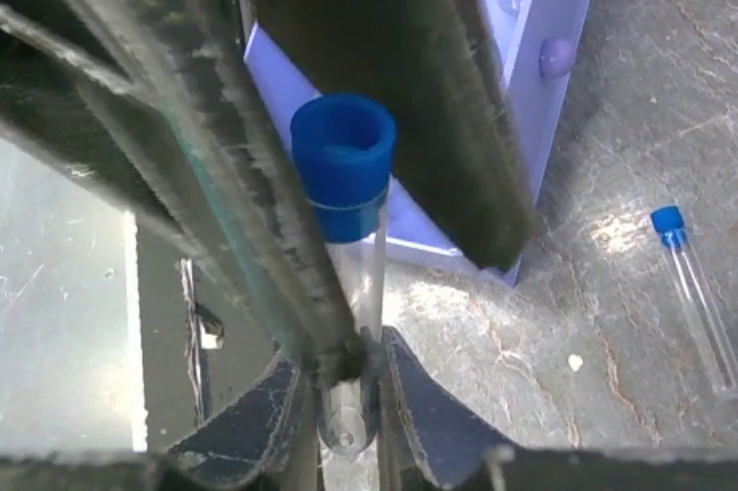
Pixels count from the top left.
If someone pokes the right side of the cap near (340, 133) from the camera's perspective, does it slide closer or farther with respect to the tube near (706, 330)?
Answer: farther
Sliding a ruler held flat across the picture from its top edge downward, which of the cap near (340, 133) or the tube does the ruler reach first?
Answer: the cap
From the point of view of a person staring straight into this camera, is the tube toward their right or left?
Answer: left
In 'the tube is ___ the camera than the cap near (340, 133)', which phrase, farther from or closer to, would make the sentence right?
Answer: farther from
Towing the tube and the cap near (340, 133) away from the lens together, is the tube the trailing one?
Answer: no
